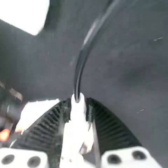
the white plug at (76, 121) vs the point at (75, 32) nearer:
The white plug at (76, 121).
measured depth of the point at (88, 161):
0.31 m.
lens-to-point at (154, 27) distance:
0.14 m.
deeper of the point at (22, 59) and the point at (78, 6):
The point at (22, 59).
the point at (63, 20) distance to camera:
0.15 m.
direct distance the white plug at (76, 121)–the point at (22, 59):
0.10 m.
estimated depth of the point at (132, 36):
0.15 m.
